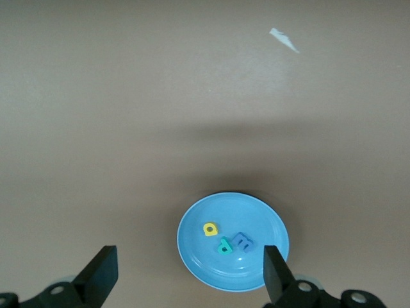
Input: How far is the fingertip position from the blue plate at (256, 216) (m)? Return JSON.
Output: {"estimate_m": 0.294}
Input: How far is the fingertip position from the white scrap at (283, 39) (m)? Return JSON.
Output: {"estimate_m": 0.343}
